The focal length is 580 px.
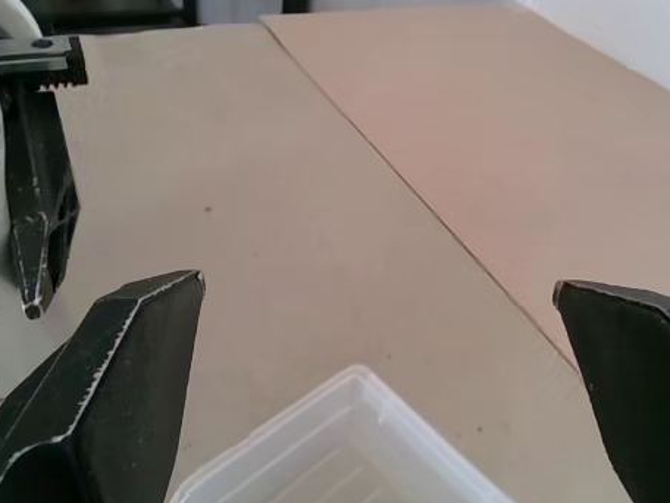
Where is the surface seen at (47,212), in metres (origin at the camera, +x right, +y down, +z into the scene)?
(-0.067, -0.009, 0.136)

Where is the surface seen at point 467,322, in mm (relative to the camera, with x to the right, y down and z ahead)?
(79, 42, 343)

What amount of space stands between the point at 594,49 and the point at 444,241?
1.708ft

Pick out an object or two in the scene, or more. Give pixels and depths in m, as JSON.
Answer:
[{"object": "box", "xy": [344, 471], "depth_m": 0.254}]

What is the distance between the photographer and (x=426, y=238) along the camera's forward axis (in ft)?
1.317

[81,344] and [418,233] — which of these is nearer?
[81,344]

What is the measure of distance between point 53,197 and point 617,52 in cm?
78.1

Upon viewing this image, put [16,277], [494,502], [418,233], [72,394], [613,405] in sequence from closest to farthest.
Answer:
[72,394], [613,405], [16,277], [494,502], [418,233]

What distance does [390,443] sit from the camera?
0.262m

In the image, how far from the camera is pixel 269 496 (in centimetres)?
24.3

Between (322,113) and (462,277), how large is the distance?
229 millimetres

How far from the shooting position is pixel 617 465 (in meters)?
0.085

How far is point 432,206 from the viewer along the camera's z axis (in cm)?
43.2

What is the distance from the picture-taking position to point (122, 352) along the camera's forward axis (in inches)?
2.72

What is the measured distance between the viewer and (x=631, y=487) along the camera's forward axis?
82mm

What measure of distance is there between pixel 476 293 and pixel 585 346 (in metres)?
0.274

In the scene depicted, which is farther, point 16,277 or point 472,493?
point 472,493

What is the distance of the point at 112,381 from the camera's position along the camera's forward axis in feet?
0.216
